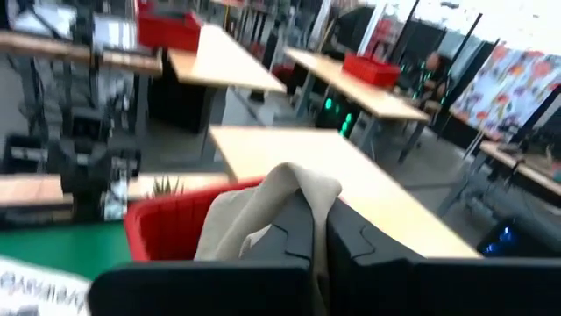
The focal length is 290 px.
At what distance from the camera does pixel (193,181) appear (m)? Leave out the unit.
0.92
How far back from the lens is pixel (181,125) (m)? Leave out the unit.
2.55
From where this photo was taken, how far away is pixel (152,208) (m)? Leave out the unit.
0.54
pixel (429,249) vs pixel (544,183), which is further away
pixel (544,183)
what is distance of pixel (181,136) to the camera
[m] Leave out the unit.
2.51
